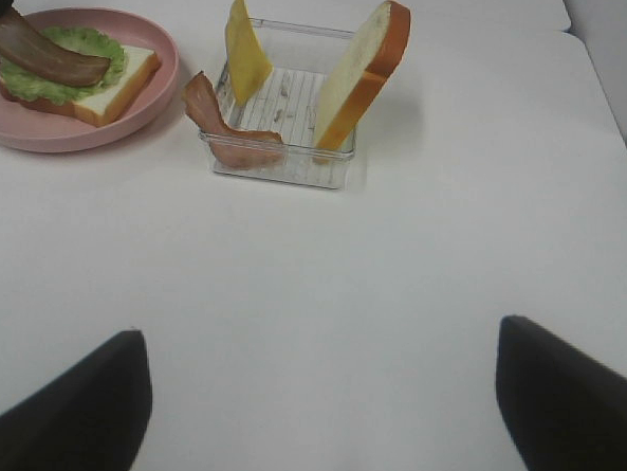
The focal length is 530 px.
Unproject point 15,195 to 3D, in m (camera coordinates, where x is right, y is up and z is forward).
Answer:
(-0.247, 0.034, 0.444)

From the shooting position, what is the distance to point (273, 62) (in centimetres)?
57.7

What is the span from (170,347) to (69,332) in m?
0.07

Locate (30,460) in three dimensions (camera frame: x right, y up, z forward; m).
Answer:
(-0.038, -0.030, 0.073)

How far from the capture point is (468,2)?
68.8cm

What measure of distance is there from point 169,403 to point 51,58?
0.35 meters

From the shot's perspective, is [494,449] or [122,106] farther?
[122,106]

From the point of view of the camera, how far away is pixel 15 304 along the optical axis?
38.4cm

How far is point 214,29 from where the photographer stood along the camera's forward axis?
61.4cm

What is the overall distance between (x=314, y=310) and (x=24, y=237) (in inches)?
9.22

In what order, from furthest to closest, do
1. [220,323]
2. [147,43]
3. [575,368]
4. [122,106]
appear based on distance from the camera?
1. [147,43]
2. [122,106]
3. [220,323]
4. [575,368]

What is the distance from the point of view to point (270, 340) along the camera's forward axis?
0.38 meters

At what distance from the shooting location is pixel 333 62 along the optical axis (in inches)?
22.35

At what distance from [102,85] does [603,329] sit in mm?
478

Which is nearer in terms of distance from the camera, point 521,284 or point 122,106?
point 521,284

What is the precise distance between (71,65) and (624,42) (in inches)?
22.02

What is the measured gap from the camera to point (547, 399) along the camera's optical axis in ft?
0.33

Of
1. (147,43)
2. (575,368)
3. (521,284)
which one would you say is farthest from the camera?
(147,43)

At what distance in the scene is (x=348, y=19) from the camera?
2.118ft

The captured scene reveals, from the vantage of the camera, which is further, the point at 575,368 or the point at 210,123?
the point at 210,123

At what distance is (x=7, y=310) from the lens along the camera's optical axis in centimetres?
38.0

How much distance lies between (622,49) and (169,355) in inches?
21.41

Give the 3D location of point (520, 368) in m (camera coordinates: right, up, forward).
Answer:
(0.042, -0.027, 0.109)
